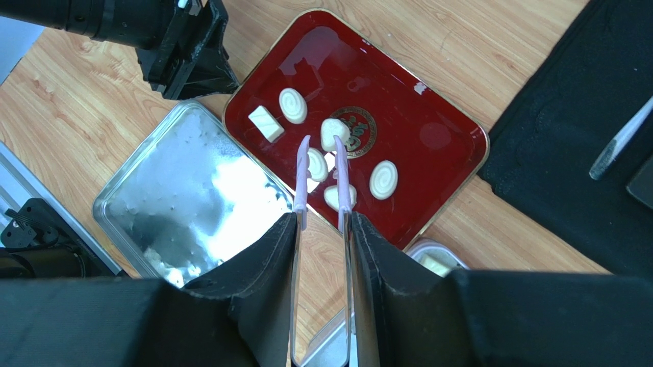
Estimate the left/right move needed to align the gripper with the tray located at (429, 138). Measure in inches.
right 4 inches
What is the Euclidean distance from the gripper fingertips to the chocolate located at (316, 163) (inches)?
about 8 inches
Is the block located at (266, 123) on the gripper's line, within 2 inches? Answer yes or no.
no
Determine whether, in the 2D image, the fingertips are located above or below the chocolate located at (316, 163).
below
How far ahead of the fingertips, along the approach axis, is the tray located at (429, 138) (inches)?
about 6 inches
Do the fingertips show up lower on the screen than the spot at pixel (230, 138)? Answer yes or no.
yes
